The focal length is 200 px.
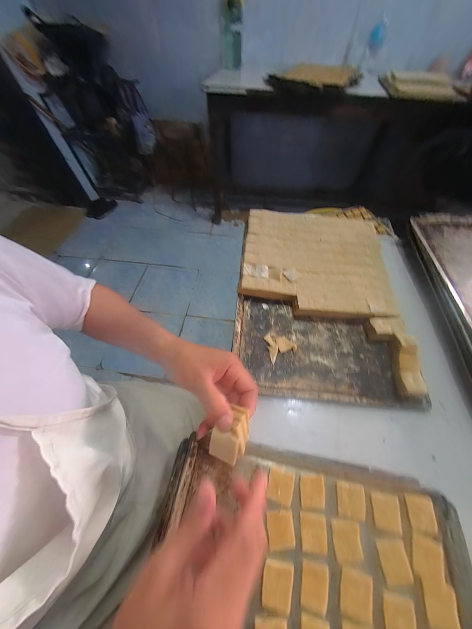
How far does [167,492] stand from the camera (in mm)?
260

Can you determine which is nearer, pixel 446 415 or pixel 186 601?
pixel 186 601

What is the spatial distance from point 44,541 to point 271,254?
524 mm

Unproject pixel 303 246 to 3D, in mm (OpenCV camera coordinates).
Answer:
(163, -164, 490)

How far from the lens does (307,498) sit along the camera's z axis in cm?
25.3

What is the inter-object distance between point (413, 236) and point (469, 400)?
37.2 cm

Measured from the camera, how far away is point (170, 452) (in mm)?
393

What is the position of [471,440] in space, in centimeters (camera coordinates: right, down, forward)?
(37.3, 20.0, 32.1)

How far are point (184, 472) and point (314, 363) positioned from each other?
26.3 centimetres

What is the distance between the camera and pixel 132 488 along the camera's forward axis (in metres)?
0.34

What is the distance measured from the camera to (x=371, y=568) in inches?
8.94

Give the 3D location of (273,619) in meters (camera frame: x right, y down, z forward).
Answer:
(0.038, 0.314, 0.208)

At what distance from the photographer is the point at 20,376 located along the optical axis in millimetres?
180

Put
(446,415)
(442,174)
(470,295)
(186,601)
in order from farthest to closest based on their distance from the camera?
(442,174), (470,295), (446,415), (186,601)

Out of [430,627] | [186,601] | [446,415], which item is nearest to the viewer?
[186,601]

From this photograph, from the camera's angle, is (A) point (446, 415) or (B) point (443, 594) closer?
(B) point (443, 594)

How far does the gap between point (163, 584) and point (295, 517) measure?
165mm

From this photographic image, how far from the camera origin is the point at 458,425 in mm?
331

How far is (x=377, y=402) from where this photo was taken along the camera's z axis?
336 mm

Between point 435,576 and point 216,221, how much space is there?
7.233ft

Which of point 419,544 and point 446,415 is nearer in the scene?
point 419,544

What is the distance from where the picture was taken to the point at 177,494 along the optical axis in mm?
251

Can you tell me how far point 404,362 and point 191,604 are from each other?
40.3 cm
